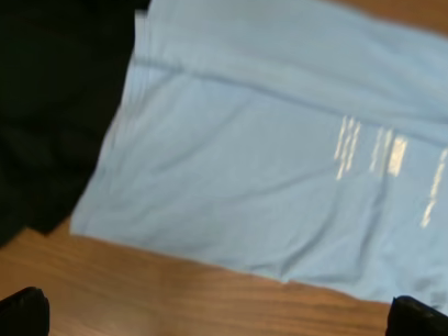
Query: What forward advance puts the fingertips level with the blue fabric near (309, 166)? (Unit: m) Round it. Just the number.
Result: 0.30
Query: left or right to line up w/ the blue fabric near (309, 166)?
Result: right
